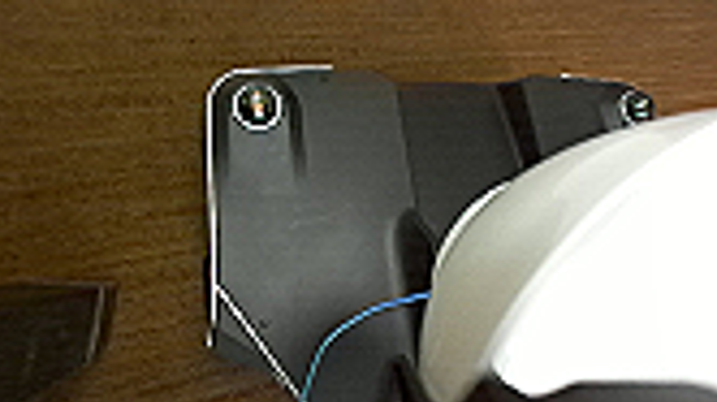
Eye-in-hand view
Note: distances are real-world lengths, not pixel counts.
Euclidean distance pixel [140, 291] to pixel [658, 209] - 689 mm
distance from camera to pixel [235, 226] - 404 mm
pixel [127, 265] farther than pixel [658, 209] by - 504 mm
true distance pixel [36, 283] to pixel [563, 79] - 825 mm
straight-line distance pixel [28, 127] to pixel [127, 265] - 273 mm
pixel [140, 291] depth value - 630 mm
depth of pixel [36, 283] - 570 mm
